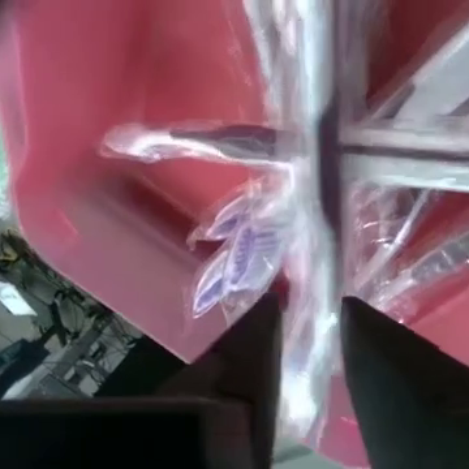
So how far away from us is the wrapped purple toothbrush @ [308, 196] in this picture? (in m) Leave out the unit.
0.121
